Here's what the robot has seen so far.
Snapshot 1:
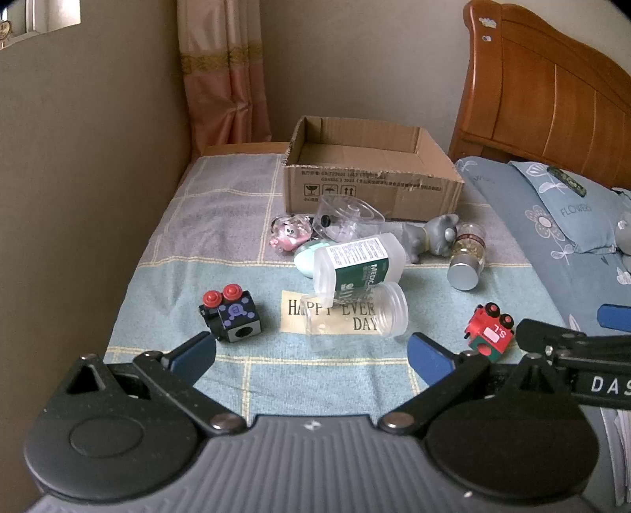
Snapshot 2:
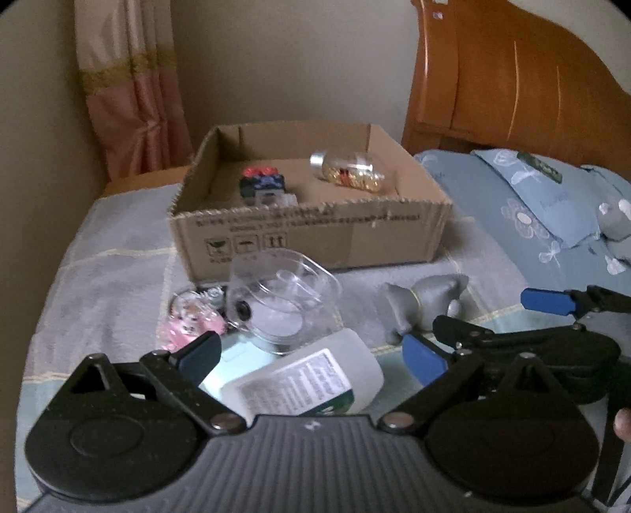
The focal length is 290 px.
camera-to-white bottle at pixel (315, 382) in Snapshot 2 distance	5.5 in.
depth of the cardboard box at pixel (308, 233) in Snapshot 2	9.5 in.
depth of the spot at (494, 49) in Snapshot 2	23.8 in.
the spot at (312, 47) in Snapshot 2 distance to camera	28.5 in.
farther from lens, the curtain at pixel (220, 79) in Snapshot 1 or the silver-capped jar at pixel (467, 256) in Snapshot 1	The curtain.
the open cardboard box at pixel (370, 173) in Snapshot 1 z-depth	14.1 in.
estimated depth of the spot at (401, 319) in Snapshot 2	8.1 in.
